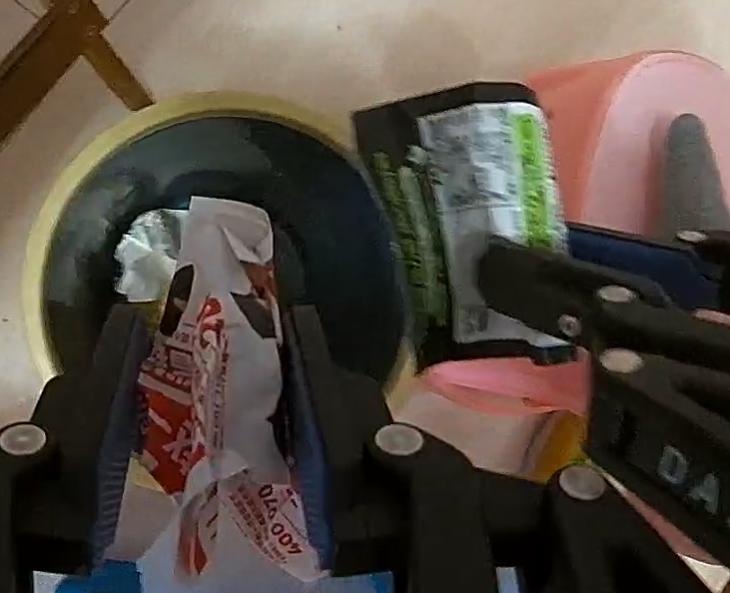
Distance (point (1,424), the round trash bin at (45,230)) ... 335 mm
